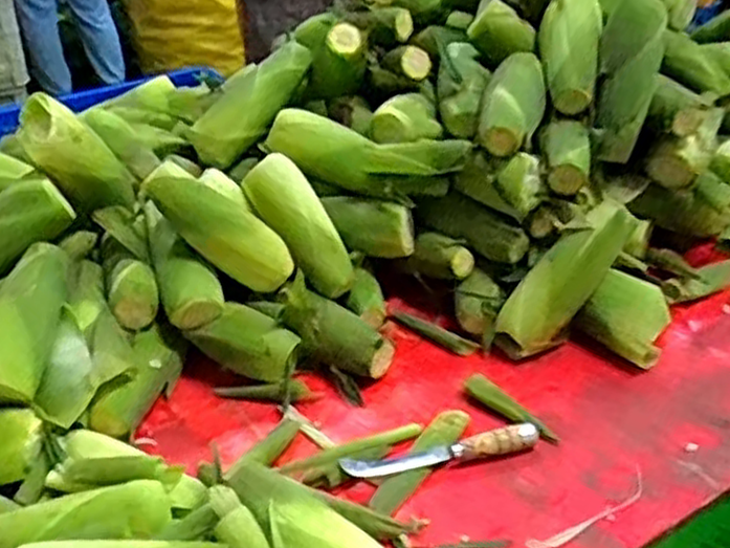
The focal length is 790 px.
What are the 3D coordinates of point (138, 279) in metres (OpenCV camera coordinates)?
(-0.247, 0.006, 0.846)

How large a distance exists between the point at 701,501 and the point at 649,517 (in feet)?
0.182

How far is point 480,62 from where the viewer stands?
1.125 metres

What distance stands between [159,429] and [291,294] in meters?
0.204

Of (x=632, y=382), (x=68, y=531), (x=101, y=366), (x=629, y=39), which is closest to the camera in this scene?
(x=68, y=531)

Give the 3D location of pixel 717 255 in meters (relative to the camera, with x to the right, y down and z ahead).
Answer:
(0.487, -0.025, 1.122)

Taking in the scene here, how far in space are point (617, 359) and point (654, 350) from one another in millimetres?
41

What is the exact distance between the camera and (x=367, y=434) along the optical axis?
0.843 m

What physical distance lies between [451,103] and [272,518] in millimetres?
613

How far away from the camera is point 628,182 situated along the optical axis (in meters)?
1.039

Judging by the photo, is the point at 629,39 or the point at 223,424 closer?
the point at 223,424

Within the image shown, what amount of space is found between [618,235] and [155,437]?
55.9cm

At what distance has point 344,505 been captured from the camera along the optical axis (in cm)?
72.7

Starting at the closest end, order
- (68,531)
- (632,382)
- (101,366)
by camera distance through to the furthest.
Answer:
1. (68,531)
2. (101,366)
3. (632,382)

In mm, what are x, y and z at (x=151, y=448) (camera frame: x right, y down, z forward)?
(-223, 182, 806)

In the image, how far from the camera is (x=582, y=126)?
0.988 meters

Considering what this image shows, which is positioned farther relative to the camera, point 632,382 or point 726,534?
point 726,534

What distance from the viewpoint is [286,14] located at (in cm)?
200.0

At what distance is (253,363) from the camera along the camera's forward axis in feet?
2.846

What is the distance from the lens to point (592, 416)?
2.803 feet

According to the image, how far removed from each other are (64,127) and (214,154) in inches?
8.10

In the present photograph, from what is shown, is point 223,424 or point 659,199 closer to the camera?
point 223,424

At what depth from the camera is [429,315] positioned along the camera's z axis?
0.980m
